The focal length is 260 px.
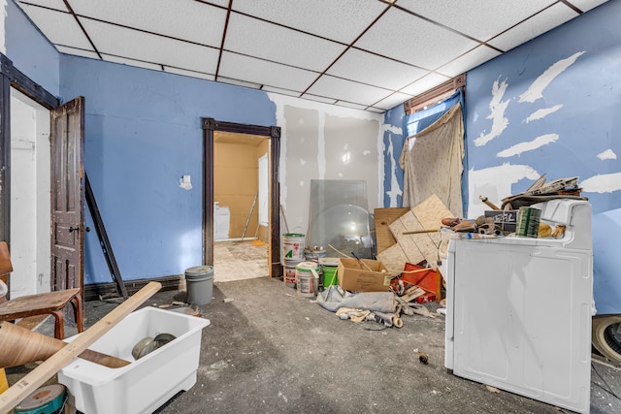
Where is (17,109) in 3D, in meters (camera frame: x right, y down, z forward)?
(-2.79, -0.94, 2.45)

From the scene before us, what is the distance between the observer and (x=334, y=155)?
4.14 metres

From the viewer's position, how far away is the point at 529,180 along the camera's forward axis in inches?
96.7

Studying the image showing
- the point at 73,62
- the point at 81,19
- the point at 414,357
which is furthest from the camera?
the point at 73,62

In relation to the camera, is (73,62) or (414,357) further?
(73,62)

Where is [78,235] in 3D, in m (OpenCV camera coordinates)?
(-2.02, 0.24, 2.22)

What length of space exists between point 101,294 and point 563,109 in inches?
192

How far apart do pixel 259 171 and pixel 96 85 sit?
4.37m

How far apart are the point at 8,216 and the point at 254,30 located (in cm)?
243

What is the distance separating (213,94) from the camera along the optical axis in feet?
10.9

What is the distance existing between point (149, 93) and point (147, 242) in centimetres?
176

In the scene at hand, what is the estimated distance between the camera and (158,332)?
1597mm

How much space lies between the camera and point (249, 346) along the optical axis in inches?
76.7

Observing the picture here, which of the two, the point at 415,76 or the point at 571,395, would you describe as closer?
the point at 571,395

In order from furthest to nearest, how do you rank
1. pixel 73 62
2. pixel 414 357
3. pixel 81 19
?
pixel 73 62
pixel 81 19
pixel 414 357

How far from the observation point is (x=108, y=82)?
9.33 feet

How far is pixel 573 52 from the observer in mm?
2133

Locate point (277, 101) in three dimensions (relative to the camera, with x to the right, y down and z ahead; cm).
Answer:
(-48, -152, 369)

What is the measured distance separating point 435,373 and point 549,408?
1.79ft

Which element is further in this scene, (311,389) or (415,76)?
(415,76)

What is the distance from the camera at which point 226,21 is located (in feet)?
7.16

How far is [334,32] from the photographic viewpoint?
2.31m

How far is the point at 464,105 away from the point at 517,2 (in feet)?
3.98
